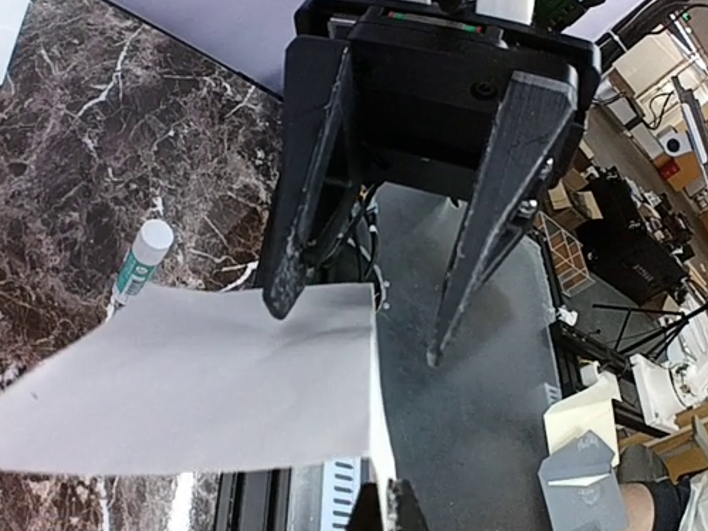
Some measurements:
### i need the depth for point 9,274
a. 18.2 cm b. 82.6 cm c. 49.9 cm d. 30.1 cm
d

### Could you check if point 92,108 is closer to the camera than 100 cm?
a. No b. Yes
b

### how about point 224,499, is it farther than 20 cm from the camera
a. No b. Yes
b

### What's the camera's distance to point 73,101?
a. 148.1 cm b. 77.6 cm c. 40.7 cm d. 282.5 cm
c

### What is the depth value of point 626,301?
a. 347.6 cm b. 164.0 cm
a

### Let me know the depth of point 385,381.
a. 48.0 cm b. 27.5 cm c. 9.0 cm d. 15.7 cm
a

